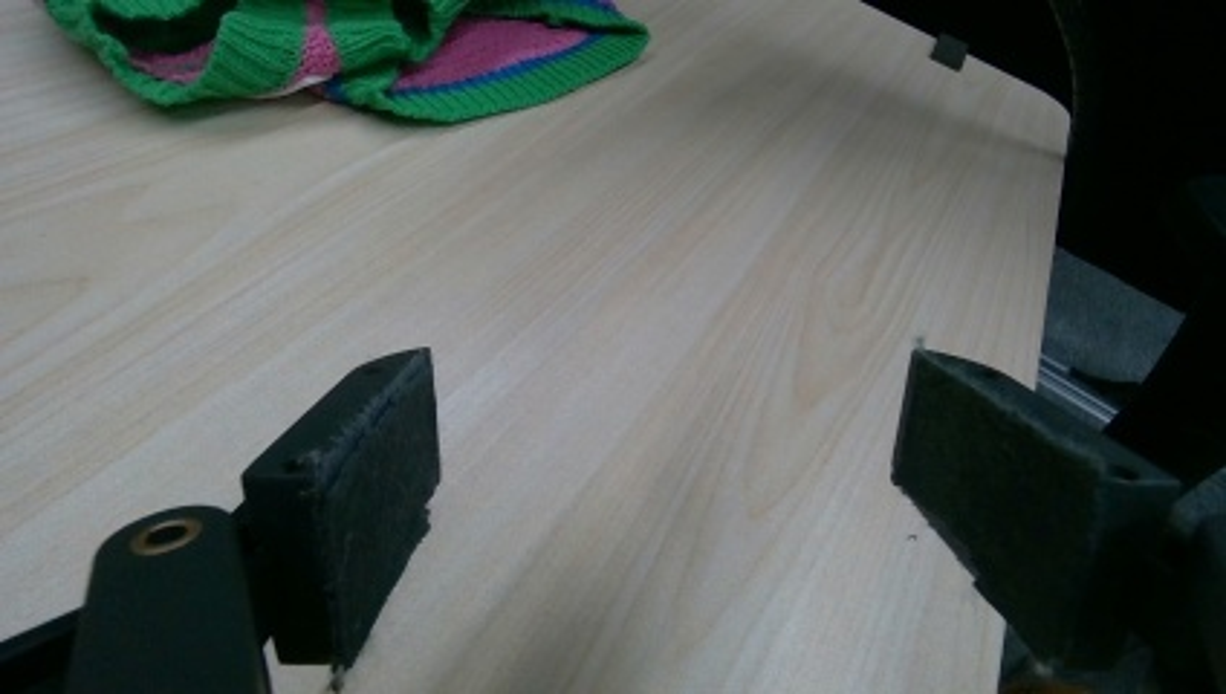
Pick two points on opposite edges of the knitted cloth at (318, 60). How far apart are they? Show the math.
True size ≈ 19.5 cm
Endpoints: (102, 60), (634, 60)
Size in pixels = 634 − 102 = 532 px
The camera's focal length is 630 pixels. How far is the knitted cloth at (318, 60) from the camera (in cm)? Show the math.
Distance from the camera = focal length × true size ÷ size in pixels = 630 × 19.5 ÷ 532 = 23.1 cm
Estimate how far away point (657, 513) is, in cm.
15.4
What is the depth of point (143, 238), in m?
0.167
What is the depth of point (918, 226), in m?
0.263
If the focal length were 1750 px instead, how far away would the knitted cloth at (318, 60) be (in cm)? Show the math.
Distance from the camera = focal length × true size ÷ size in pixels = 1750 × 19.5 ÷ 532 = 64.1 cm
